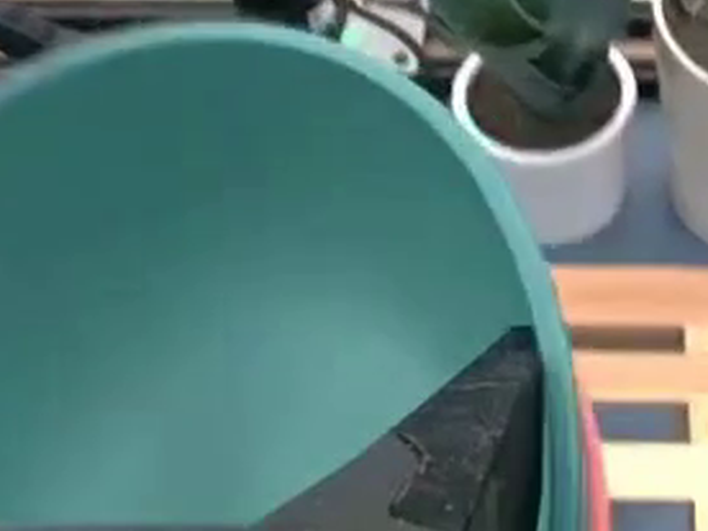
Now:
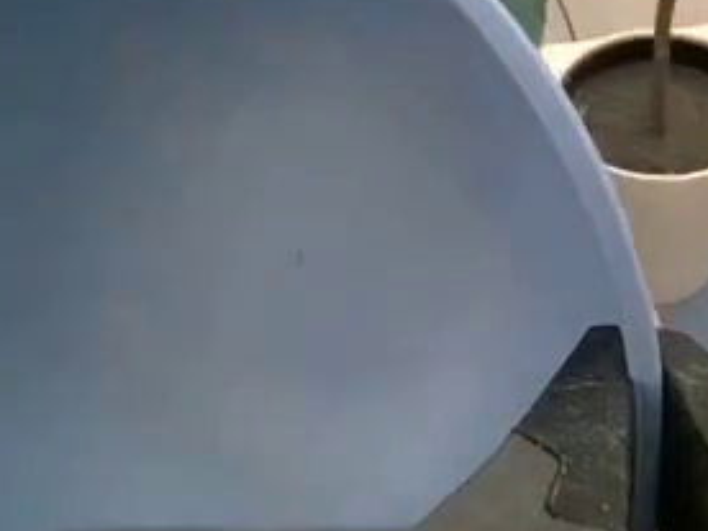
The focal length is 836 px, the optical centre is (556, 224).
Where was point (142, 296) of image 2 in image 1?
out of view
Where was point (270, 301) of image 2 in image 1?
out of view
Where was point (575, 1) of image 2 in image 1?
out of view
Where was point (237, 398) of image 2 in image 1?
out of view
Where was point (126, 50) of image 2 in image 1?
out of view
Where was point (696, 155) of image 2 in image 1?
out of view
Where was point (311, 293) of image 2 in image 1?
out of view
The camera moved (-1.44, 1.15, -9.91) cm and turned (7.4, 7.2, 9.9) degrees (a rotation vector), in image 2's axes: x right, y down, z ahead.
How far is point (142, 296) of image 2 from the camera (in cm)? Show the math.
Same point in image 1: out of view, so can't triangulate
Depth by eye ≈ 13.6 cm
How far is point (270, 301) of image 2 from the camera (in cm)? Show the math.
Same point in image 1: out of view, so can't triangulate
Depth by eye ≈ 13.4 cm
